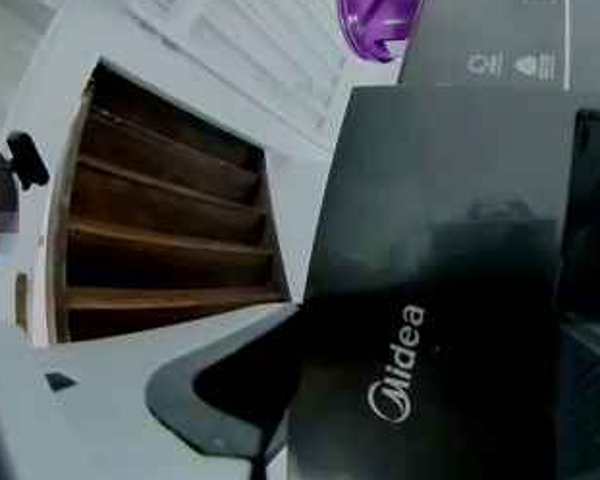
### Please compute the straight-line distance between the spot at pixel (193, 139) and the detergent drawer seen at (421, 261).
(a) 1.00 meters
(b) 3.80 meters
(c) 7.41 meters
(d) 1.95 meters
(d) 1.95 meters

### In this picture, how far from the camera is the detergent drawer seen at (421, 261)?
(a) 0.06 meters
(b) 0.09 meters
(b) 0.09 meters

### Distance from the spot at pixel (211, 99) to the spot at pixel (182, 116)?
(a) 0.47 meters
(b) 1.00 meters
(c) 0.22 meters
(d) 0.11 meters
(c) 0.22 meters

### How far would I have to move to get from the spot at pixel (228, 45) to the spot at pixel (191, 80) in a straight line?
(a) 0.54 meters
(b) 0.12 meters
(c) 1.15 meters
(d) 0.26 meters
(a) 0.54 meters

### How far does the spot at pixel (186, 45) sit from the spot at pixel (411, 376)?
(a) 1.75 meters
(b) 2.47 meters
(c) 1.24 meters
(a) 1.75 meters

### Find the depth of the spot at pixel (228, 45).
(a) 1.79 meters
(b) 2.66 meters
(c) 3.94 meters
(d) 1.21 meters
(a) 1.79 meters

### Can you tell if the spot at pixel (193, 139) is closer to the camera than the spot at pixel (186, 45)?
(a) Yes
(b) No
(b) No

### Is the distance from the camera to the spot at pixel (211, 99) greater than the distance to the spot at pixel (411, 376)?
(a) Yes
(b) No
(a) Yes

